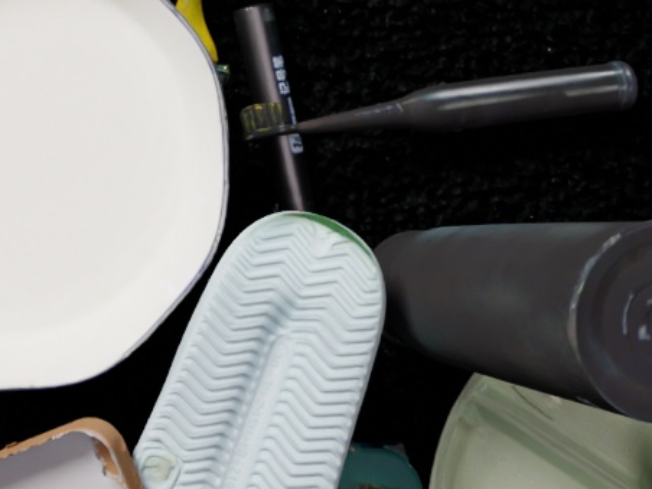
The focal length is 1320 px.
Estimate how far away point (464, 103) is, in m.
0.647
